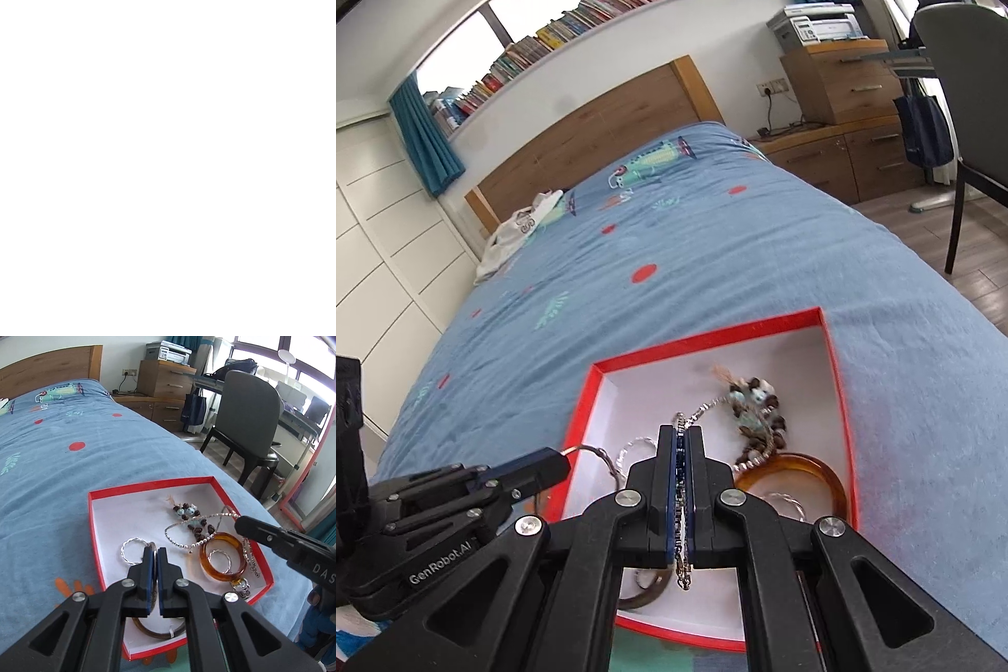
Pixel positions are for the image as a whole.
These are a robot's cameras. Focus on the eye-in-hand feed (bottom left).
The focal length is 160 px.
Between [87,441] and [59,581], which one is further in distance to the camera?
[87,441]

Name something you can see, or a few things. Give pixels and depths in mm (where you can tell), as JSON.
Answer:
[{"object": "silver bead chain", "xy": [186, 546]}, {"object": "amber bangle", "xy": [222, 558]}, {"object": "blue bedspread", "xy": [28, 491], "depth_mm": 209}, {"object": "dark bangle", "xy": [157, 631]}, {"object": "twisted silver ring", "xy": [131, 553]}, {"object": "grey chair", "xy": [248, 403], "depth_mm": 660}]

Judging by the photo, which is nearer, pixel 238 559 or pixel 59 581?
pixel 59 581

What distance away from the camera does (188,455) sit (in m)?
0.396

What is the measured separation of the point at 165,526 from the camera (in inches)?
9.04

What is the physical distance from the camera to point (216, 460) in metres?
1.493

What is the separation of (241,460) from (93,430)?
5.502ft

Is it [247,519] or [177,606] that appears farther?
[247,519]

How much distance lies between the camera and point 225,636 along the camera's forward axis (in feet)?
0.162

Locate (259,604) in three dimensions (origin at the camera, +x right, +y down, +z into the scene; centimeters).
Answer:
(13.5, 14.1, 16.7)

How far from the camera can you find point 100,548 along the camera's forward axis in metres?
0.185

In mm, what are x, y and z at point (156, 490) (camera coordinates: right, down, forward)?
(-18, -20, 243)

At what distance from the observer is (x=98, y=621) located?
4.7 cm

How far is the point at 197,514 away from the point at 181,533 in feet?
0.136

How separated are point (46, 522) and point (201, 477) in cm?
25.8

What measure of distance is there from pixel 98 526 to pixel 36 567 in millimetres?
108

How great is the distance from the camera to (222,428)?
2.954 feet

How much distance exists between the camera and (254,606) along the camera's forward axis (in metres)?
0.164
